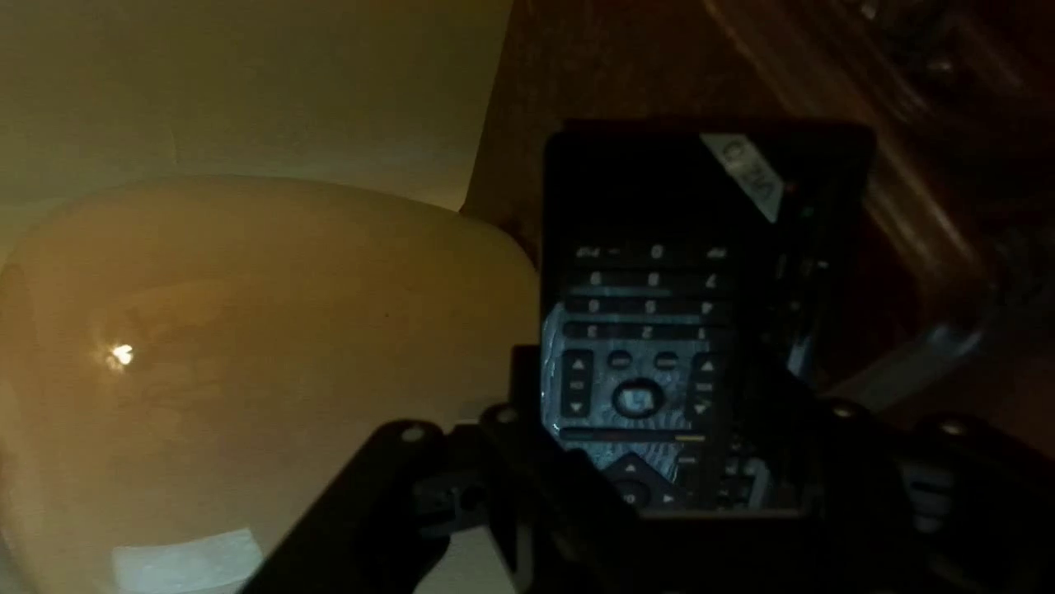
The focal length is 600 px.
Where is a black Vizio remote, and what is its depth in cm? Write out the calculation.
Pixel: (701, 215)
Edges: (543, 313), (819, 319)
Span in the image = √((819 - 543)² + (319 - 313)²) = 276 px
Actual span ≈ 6.8 cm
Depth = focal length · actual span / span in the image = 600 · 6.8 / 276 = 14.8 cm
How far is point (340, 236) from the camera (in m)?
0.284
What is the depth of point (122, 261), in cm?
25.0
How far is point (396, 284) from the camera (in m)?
0.283
